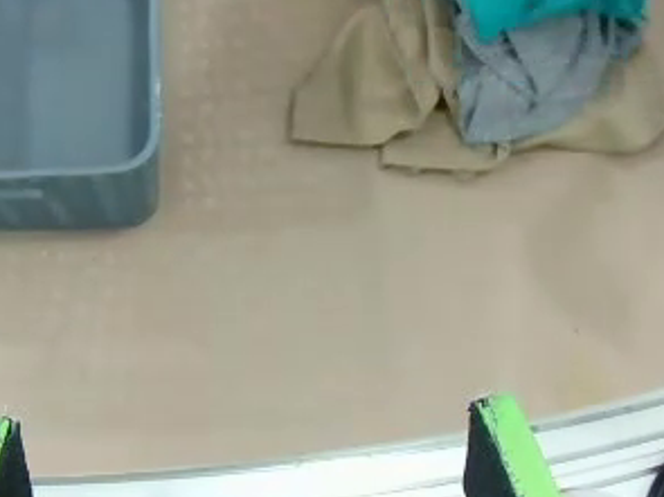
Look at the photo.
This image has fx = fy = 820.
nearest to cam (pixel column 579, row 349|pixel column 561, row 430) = pixel column 579, row 349
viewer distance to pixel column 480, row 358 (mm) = 535
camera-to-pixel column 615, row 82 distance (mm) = 586
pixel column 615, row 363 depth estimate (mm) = 547
